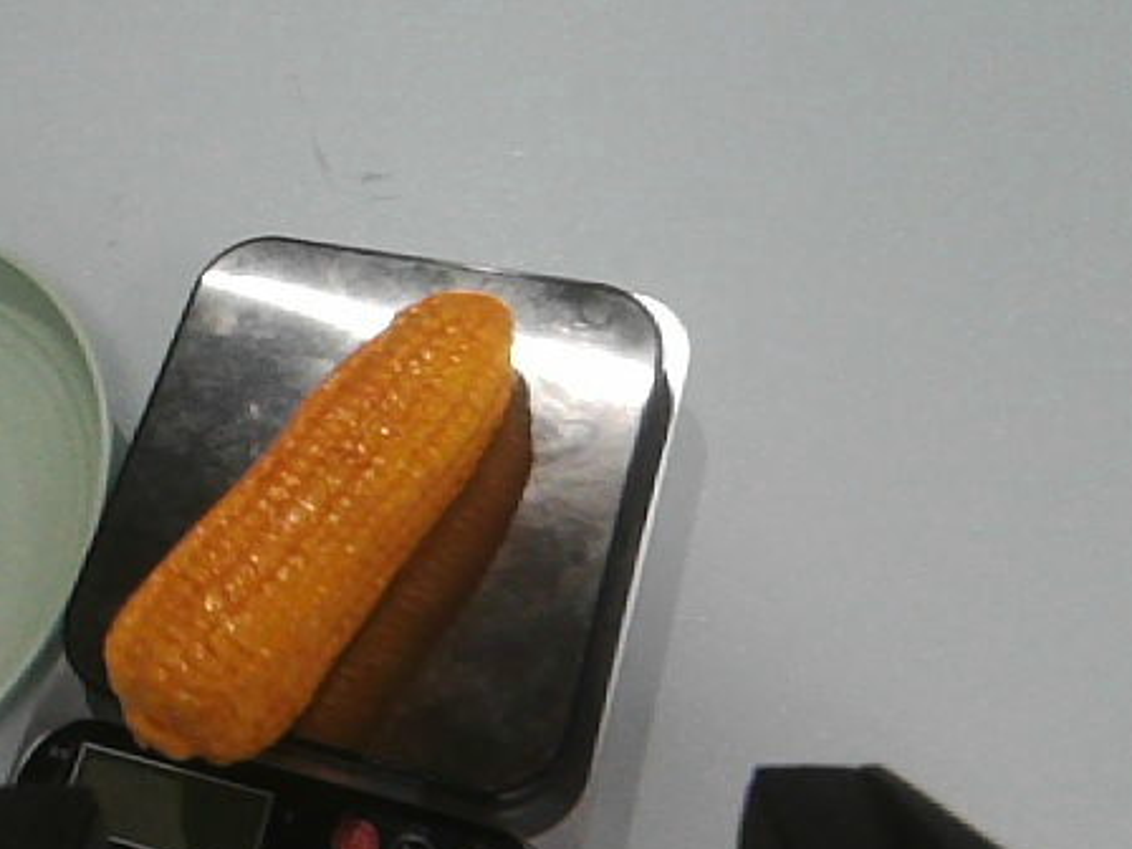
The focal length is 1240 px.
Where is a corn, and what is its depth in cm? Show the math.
Location: (231, 635)
Opposite edges: (142, 741), (509, 314)
Size in the image = √((509 - 142)² + (741 - 314)²) = 563 px
True size ≈ 13.5 cm
Distance from the camera = focal length × true size / size in the image = 1240 × 13.5 / 563 = 29.7 cm
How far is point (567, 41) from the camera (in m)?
0.427
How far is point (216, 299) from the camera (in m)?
0.358
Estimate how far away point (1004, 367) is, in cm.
34.8
